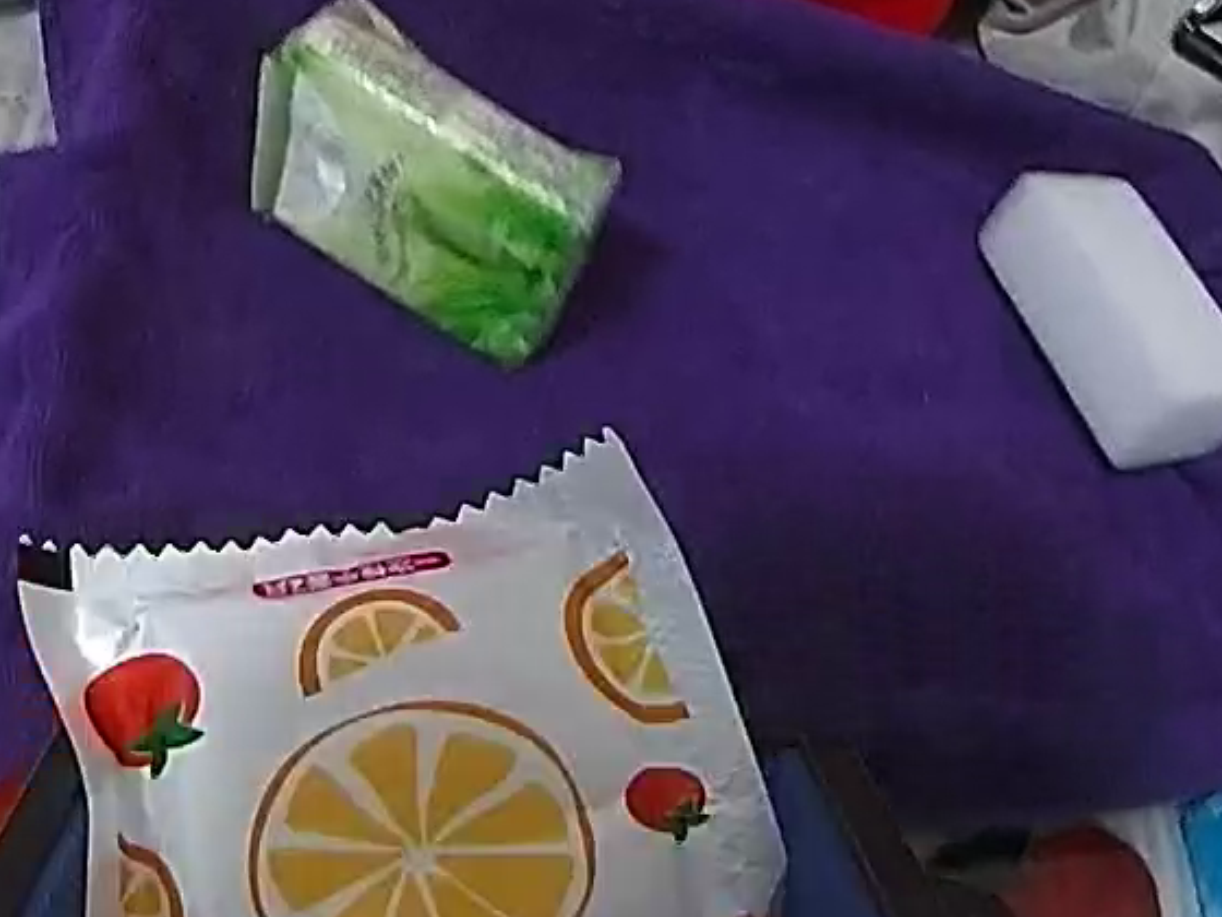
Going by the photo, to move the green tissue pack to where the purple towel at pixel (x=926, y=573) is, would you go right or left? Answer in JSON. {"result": "right"}
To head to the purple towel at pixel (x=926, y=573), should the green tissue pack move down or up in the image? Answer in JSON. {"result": "down"}
